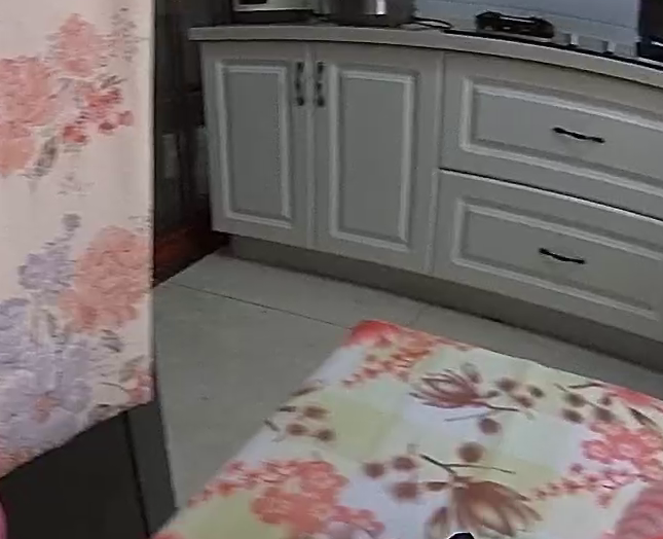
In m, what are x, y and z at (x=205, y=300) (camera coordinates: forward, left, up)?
(1.911, 0.385, -0.094)

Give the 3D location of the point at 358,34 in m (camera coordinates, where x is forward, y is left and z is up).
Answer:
(1.669, -0.094, 0.647)

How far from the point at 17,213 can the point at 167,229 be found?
66.64 inches

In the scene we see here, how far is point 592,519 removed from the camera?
335mm

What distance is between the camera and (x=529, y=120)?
1.559m

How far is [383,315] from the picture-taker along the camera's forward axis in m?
1.831

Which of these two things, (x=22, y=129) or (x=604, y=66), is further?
(x=604, y=66)

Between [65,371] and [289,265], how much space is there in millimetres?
1495

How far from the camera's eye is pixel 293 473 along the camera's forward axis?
36.6cm

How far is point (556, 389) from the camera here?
0.456 meters

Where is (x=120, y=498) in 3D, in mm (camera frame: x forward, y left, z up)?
(782, 281, -307)

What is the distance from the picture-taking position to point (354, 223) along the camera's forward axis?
1.904 meters

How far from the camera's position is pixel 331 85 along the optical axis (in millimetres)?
1764

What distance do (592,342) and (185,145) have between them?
1.514 metres

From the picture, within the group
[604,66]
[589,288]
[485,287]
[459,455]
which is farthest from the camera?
[485,287]

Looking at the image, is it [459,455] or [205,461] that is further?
[205,461]

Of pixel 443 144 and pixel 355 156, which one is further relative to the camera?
pixel 355 156

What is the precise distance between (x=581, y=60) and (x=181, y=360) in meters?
1.286

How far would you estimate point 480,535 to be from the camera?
325 millimetres

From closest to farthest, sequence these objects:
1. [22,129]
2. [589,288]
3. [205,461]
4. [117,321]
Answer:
[22,129], [117,321], [205,461], [589,288]

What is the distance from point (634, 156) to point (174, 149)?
1517mm

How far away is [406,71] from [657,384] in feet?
3.511

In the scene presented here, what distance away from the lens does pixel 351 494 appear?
35.2cm
